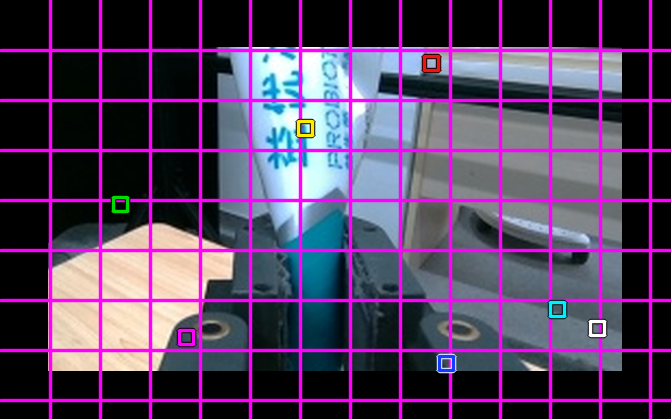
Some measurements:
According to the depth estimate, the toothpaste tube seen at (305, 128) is 9.1 cm from the camera.
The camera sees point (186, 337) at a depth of 6.6 cm.
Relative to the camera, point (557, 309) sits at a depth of 155.4 cm.
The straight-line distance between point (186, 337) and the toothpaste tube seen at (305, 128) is 4.5 cm.
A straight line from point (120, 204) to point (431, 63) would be 100.9 cm long.
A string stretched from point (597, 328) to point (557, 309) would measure 11.2 cm.
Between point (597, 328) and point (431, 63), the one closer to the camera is point (431, 63).
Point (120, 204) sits 144.5 cm from the camera.
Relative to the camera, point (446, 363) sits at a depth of 6.5 cm.
